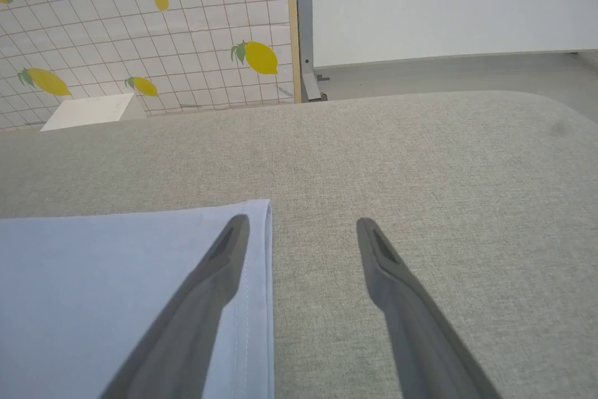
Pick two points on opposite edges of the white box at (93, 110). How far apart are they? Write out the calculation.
Real span: about 22.0 cm
Edges: (51, 116), (140, 104)
Apparent span = sqrt((140 - 51)^2 + (116 - 104)^2) = 90 px
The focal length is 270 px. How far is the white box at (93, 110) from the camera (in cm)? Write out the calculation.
Distance from the camera = focal length * real span / apparent span = 270 * 22.0 / 90 = 66.0 cm
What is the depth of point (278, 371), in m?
0.141
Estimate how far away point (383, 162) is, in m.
0.230
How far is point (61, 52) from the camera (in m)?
0.604
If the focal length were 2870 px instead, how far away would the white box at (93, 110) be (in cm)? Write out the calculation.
Distance from the camera = focal length * real span / apparent span = 2870 * 22.0 / 90 = 701.6 cm
